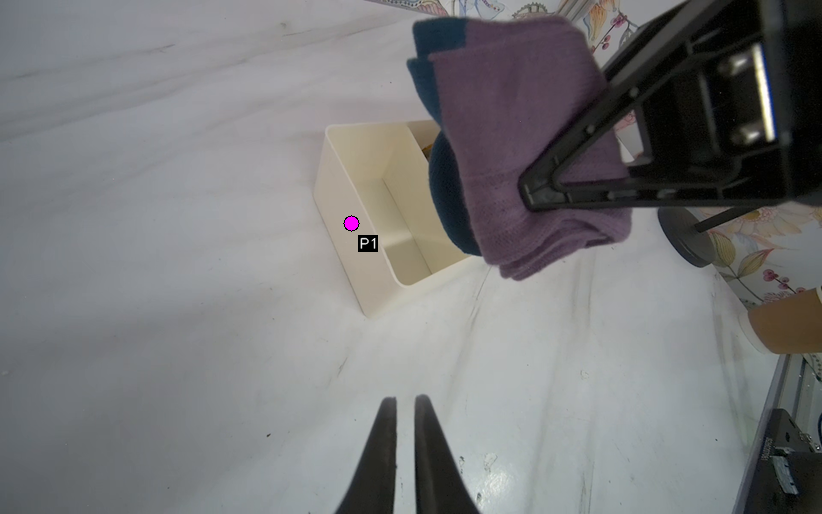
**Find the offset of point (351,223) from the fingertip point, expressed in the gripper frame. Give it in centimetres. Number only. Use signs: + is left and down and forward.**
+3.5, -1.6, +12.0

